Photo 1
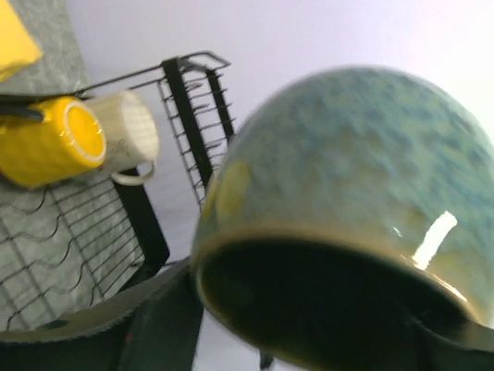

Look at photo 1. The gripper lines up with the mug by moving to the right.
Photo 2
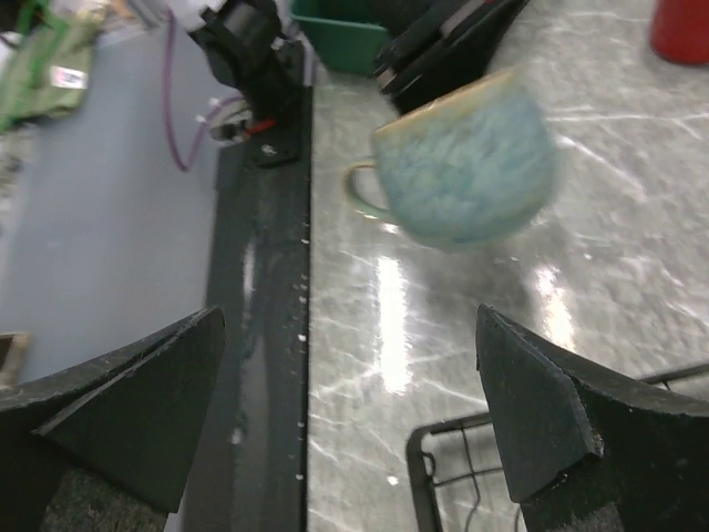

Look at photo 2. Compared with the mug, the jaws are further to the left in the image.
